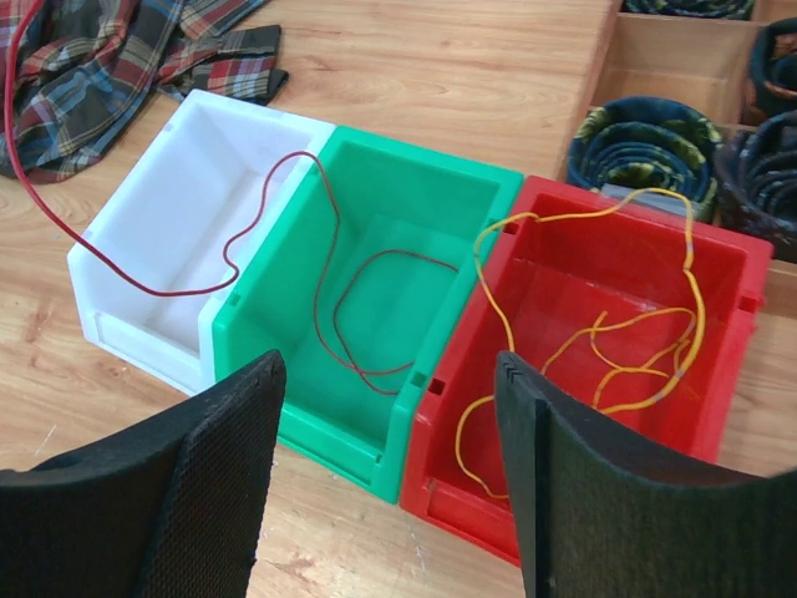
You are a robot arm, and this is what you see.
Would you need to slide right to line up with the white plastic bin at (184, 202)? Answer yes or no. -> No
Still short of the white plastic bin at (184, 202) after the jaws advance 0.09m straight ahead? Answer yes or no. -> Yes
